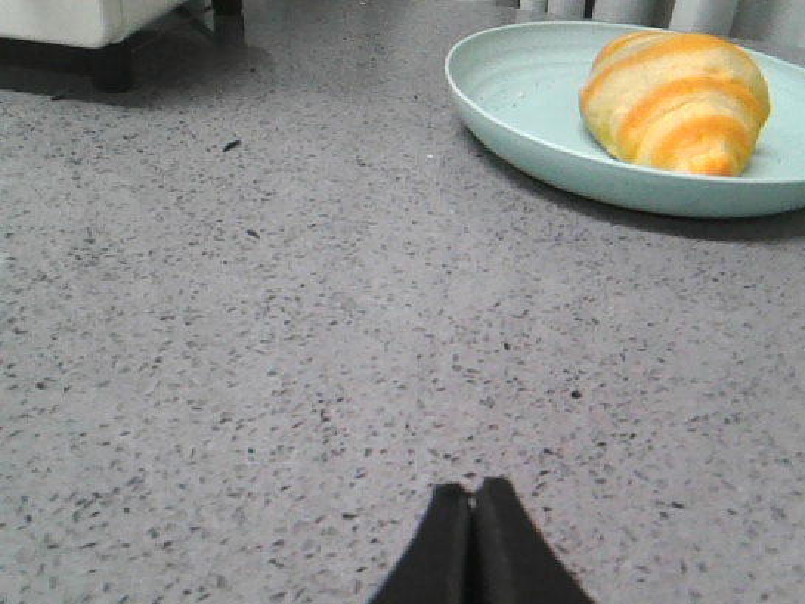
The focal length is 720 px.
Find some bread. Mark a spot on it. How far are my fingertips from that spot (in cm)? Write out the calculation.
Where the fingertips would meet: at (482, 535), depth: about 11.7 cm
Bread: at (677, 102), depth: about 29.4 cm
Forward = object depth - fingertip depth = 29.4 - 11.7 = 17.7 cm
Right of the fingertips: about 8.0 cm
Down from the fingertips: about -12.8 cm
Total distance = sqrt(forward^2 + right^2 + down^2) = sqrt(17.7^2 + 8.0^2 + (-12.8)^2) = 23.3 cm
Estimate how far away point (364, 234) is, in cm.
26.2
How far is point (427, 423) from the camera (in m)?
0.189
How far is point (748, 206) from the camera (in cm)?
27.3
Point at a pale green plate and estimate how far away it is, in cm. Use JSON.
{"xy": [517, 111], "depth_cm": 36.4}
